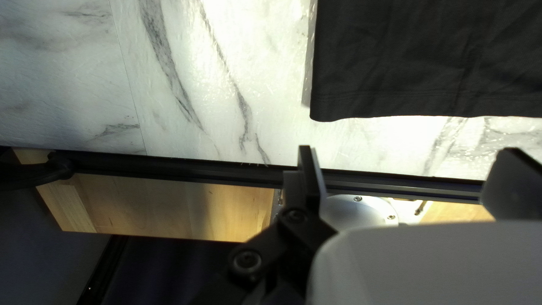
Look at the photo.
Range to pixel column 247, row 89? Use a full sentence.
The range from the camera to pixel column 247, row 89 is 26.8 centimetres.

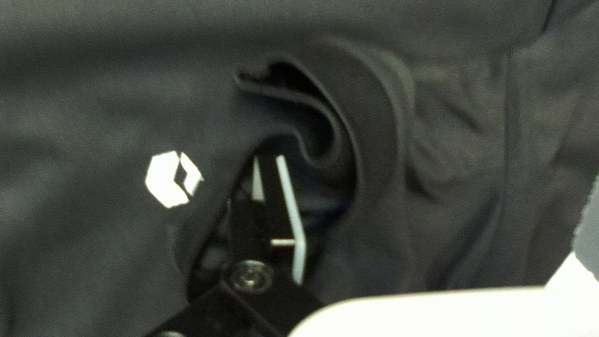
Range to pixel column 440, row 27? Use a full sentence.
The range from the camera to pixel column 440, row 27 is 22.7 centimetres.

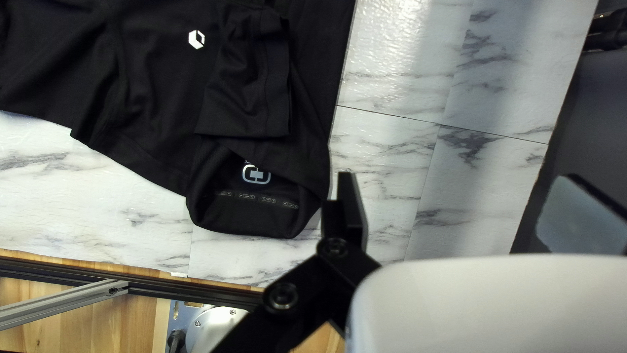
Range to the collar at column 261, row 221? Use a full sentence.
The range from the camera to the collar at column 261, row 221 is 47.1 centimetres.

